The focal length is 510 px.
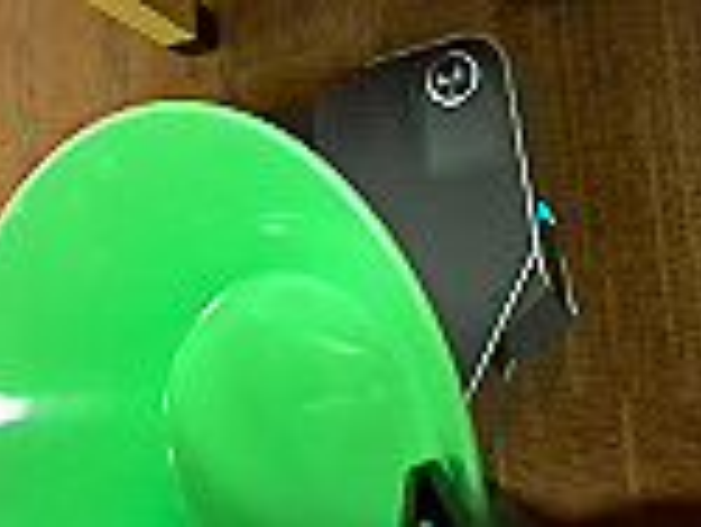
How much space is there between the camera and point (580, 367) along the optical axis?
0.725 m

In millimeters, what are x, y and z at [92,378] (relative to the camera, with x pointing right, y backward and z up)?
(-91, -183, -41)

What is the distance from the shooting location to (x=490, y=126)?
1.628 feet

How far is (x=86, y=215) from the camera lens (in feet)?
0.562

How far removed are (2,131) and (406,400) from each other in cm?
152.1

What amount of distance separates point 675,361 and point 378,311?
68.9cm

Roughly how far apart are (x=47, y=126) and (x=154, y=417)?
129.1 cm

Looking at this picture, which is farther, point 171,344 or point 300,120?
point 300,120

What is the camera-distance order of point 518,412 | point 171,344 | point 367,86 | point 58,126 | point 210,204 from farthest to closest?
point 58,126 → point 518,412 → point 367,86 → point 171,344 → point 210,204

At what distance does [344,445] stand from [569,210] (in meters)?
0.662

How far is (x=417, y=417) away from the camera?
0.478ft

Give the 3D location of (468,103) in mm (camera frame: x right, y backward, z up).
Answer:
(119, -507, 162)

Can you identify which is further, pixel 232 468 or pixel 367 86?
pixel 367 86

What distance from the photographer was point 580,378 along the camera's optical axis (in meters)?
0.725

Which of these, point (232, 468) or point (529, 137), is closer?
point (232, 468)

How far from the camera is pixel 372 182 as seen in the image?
55.1 cm

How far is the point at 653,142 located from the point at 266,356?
0.700 m

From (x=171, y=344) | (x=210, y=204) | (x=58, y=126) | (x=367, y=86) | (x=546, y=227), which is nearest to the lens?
(x=210, y=204)

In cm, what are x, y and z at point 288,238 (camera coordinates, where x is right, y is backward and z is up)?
(-2.0, -17.0, 0.8)

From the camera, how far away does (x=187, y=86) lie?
103.5cm

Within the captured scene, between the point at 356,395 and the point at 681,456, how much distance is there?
2.343ft

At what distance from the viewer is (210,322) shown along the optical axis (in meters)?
0.189

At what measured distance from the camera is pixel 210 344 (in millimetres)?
187
